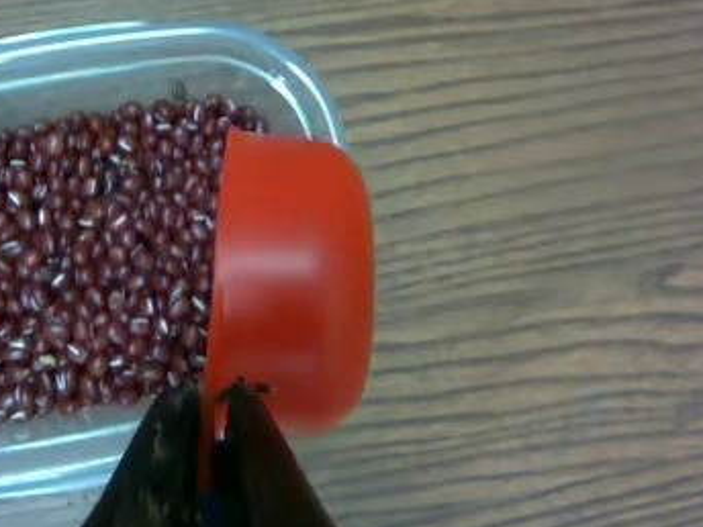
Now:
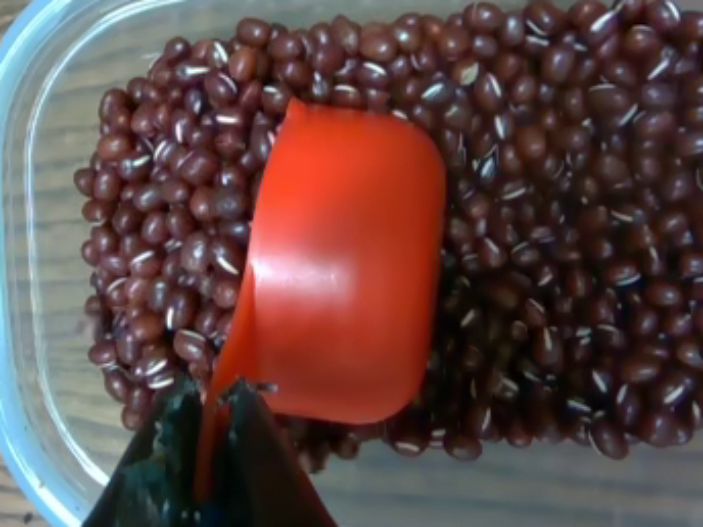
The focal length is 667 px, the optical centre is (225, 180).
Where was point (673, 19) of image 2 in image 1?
[232, 111]
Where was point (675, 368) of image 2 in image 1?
hidden
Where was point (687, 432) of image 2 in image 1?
hidden
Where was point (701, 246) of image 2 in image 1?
hidden
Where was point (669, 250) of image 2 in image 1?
hidden
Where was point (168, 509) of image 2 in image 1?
on the gripper
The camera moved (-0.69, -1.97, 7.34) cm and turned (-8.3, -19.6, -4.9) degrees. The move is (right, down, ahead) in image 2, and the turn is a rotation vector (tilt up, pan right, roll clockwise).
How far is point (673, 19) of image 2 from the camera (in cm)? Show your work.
Match in image 1: (232, 111)
Lens distortion: small
Corrected for the turn = (232, 111) rotated by (8.3, 19.6, 4.9) degrees = (485, 13)
Parallax in x = 485 - 673 = -188 px
Pixels from centre = 485 - 225 = 260 px
Depth = (focal length · move right - pixels from centre · move ahead) / parallax = (667 · (-0.69) - 260 · 7.34) / (-188) = (-460.23 - 1908.4) / (-188) = -2368.63 / (-188) = 12.6 cm
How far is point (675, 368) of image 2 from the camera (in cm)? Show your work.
Match in image 1: hidden, so can't triangulate
Estimated depth ≈ 12.3 cm
